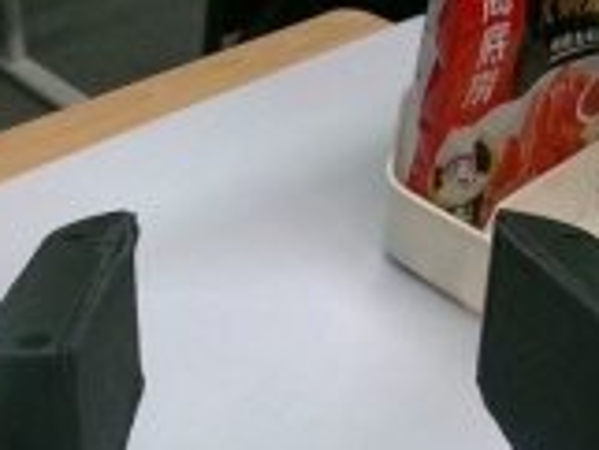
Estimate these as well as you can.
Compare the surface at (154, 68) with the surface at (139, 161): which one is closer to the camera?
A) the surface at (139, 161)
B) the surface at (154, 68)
A)

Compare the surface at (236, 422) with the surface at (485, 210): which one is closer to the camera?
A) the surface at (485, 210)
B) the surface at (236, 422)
B)

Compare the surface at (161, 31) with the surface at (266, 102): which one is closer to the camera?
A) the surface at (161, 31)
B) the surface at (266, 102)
B)

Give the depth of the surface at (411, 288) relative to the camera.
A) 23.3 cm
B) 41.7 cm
B)

